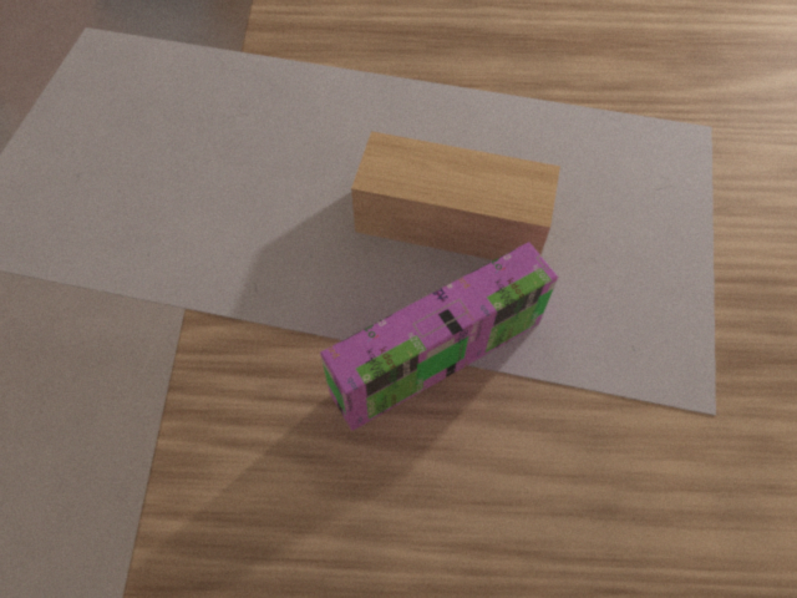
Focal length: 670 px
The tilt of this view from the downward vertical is 29°.
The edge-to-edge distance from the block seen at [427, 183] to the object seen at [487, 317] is 23 mm.
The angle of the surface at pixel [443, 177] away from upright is 90°.
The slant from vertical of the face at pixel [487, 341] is 0°.
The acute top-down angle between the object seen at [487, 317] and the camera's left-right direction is 31°.
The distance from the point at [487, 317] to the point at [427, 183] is 111 mm.
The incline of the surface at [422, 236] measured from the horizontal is 90°.
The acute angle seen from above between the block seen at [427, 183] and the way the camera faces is 77°.
